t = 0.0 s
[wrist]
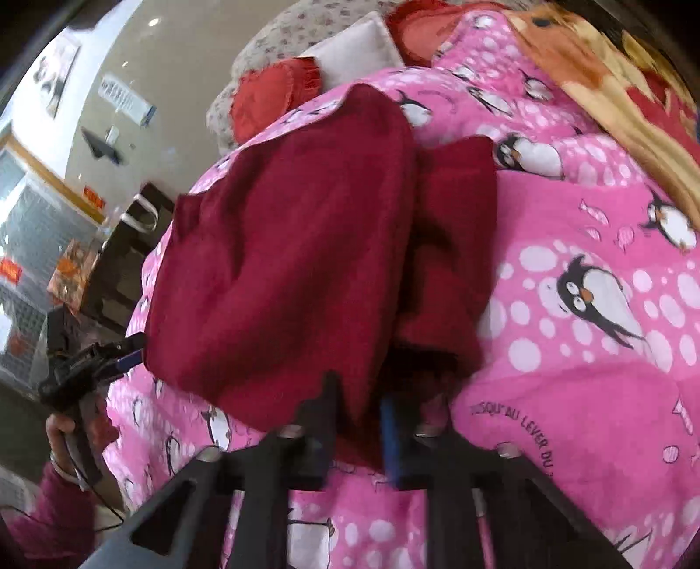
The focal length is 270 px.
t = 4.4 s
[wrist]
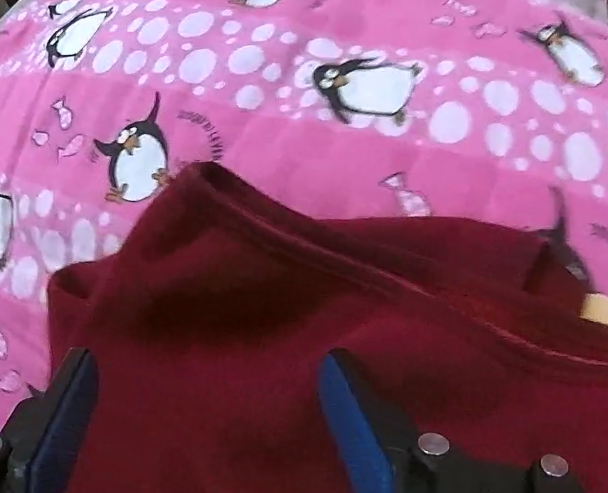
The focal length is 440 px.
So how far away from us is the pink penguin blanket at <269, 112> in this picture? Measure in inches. 7.7 inches
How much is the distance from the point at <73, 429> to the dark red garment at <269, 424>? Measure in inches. 2.6 inches
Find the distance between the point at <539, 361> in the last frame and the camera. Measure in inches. 4.6 inches
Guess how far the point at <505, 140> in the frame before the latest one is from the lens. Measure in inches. 5.5 inches
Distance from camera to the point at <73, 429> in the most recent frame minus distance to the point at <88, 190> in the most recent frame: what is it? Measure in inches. -4.5 inches
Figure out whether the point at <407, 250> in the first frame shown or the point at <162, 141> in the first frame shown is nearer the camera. the point at <407, 250> in the first frame shown
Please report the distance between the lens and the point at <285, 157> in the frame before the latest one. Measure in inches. 8.0 inches
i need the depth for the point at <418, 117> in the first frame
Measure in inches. 7.0 inches
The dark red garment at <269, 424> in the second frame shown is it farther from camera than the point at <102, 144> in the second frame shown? no
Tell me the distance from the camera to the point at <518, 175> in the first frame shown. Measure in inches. 5.6 inches
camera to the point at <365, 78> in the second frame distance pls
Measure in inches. 7.9 inches
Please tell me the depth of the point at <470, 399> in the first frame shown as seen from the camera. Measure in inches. 4.1 inches
